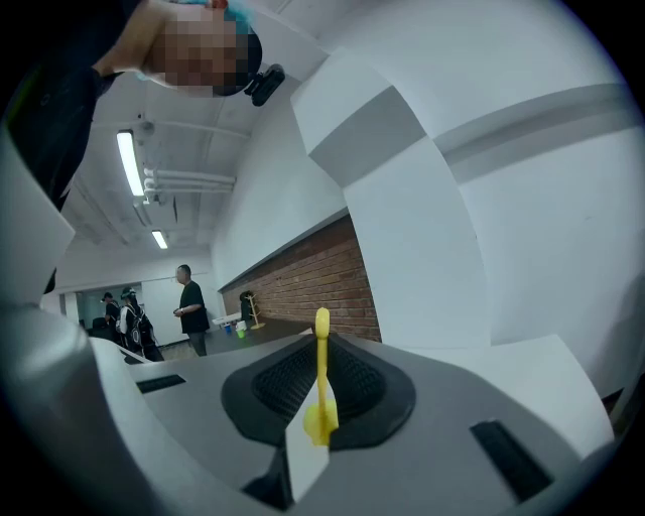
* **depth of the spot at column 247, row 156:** 1556 mm
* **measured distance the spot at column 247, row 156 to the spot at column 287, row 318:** 1971 mm
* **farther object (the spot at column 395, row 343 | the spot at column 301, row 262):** The spot at column 301, row 262
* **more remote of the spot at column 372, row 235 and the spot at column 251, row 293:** The spot at column 251, row 293
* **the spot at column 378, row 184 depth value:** 514 mm
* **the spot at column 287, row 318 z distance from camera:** 1467 mm
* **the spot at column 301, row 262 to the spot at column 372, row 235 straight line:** 739 mm
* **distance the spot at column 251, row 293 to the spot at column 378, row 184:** 2230 mm
